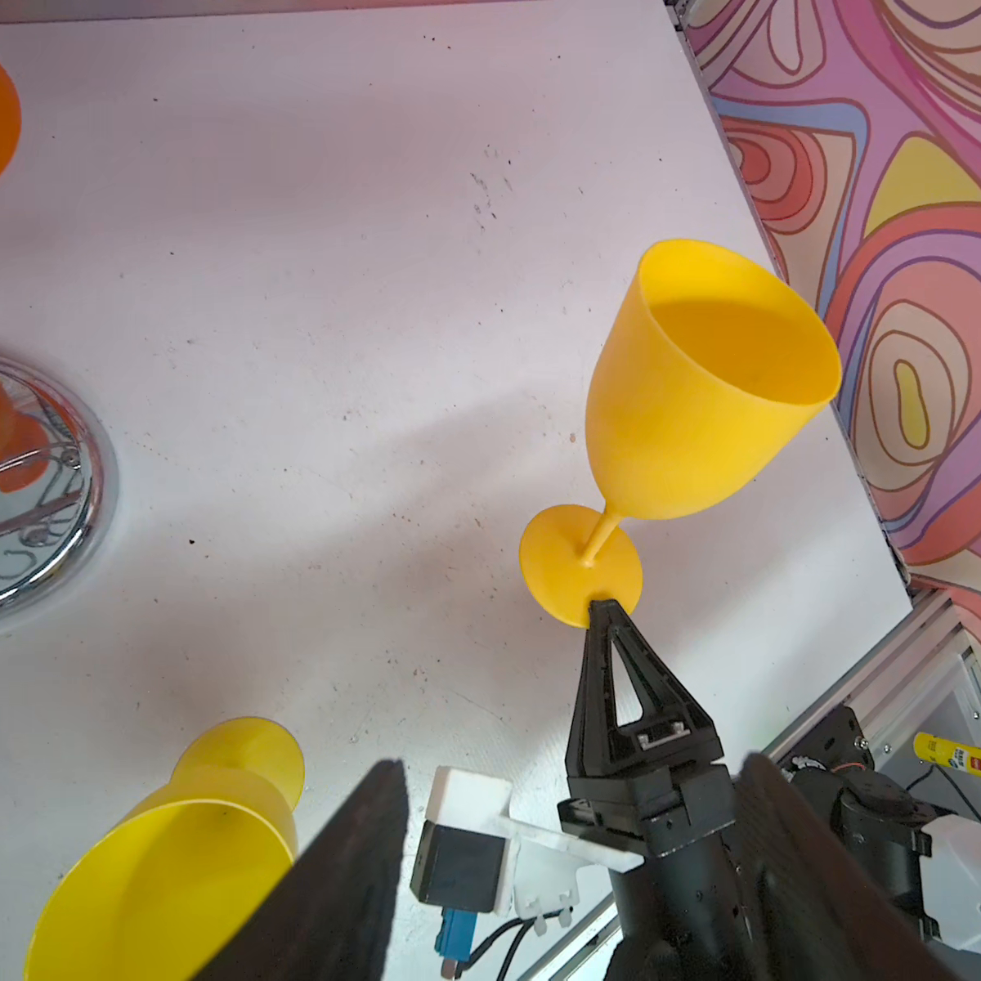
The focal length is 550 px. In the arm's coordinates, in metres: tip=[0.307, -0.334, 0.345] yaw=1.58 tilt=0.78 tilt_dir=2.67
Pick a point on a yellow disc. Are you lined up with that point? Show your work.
Yellow disc: at (561, 580)
Spot straight below the gripper: (364, 653)
Offset right in the picture ≈ 0.084 m
Offset up in the picture ≈ 0.043 m
Picture right, in the arm's axes = (cos(yaw), sin(yaw)) = (cos(1.58), sin(1.58)) = (-0.009, 1.000)
Picture up, in the arm's axes = (-sin(yaw), cos(yaw)) = (-1.000, -0.009)
Move = offset right · picture right + offset up · picture up = 0.084 · (-0.009, 1.000) + 0.043 · (-1.000, -0.009) = (-0.044, 0.084) m
Target = tip + move = (0.307, -0.334) + (-0.044, 0.084) = (0.263, -0.250) m
Length of the move = √((-0.044)² + 0.084²) = 0.095 m
Lined up (within 0.02 m)? 0.095 ≥ 0.02, so no
